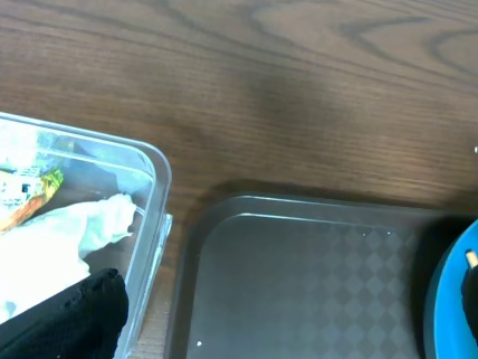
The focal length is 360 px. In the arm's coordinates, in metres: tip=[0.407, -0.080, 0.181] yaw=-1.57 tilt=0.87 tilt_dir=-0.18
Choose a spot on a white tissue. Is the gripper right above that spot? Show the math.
White tissue: pixel (37, 265)
Spot straight below the gripper: (235, 300)
Error right in the picture ~ -0.127 m
Error up in the picture ~ 0.018 m
Picture right, in the arm's axes = (cos(yaw), sin(yaw)) = (cos(-1.57), sin(-1.57)) = (0.001, -1.000)
Picture up, in the arm's axes = (-sin(yaw), cos(yaw)) = (1.000, 0.001)
Move = error right * picture right + error up * picture up = -0.127 * (0.001, -1.000) + 0.018 * (1.000, 0.001) = (0.018, 0.127) m
New position = tip + move = (0.407, -0.080) + (0.018, 0.127) = (0.425, 0.047) m
Length of the move = sqrt(0.018**2 + 0.127**2) = 0.128 m
Lined up (within 0.02 m)? 0.128 >= 0.02, so no
